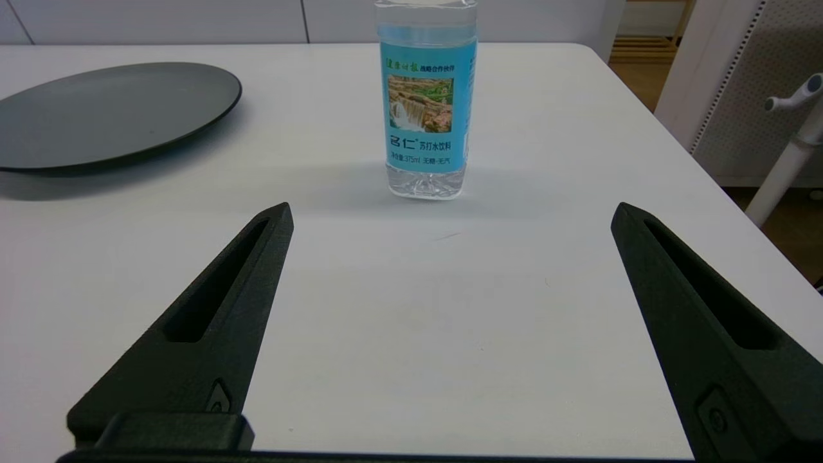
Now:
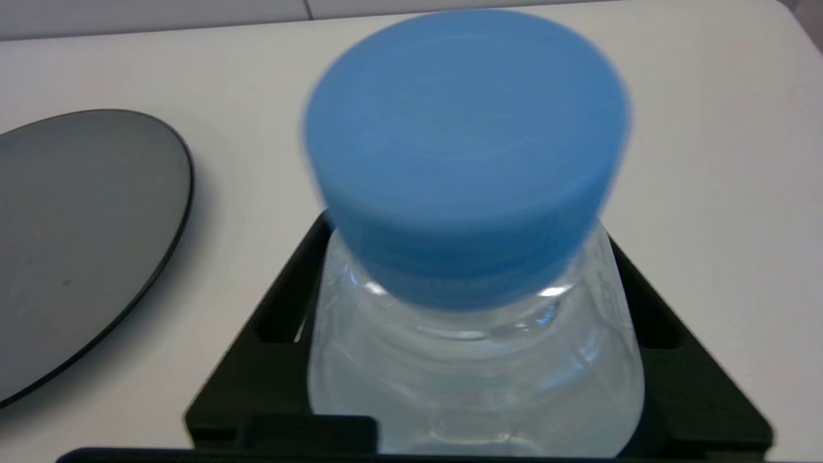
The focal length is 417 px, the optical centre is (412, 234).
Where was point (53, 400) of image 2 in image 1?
[140, 178]
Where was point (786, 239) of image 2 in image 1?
[575, 122]
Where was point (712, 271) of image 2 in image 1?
[536, 131]
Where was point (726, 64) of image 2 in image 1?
[558, 67]
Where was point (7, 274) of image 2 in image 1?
[98, 134]
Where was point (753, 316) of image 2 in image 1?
[554, 143]
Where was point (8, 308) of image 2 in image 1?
[102, 145]
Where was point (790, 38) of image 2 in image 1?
[592, 60]
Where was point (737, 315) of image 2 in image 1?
[546, 143]
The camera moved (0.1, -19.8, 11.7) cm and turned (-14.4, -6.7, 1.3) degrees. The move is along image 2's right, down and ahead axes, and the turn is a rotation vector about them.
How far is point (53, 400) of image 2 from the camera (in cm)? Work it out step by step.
Same point in image 1: (140, 178)
Lens distortion: small
With the camera's turn undone = (140, 178) rotated by (14.4, 6.7, -1.3) degrees = (188, 79)
Parallax in y = 79 − 400 = -321 px
Pixels from centre = 79 − 234 = -155 px
Depth = (focal length × move down − pixels from centre × move ahead) / parallax = (417 × (-19.8) − (-155) × 11.7) / (-321) = (-8256.6 − (-1813.5)) / (-321) = -6443.1 / (-321) = 20.1 cm
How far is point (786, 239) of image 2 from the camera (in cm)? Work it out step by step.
Same point in image 1: (575, 122)
Lens distortion: small
With the camera's turn undone = (575, 122) rotated by (14.4, 6.7, -1.3) degrees = (653, -18)
Parallax in y = -18 − 239 = -257 px
Pixels from centre = -18 − 234 = -252 px
Depth = (focal length × move down − pixels from centre × move ahead) / parallax = (417 × (-19.8) − (-252) × 11.7) / (-257) = (-8256.6 − (-2948.4)) / (-257) = -5308.2 / (-257) = 20.7 cm
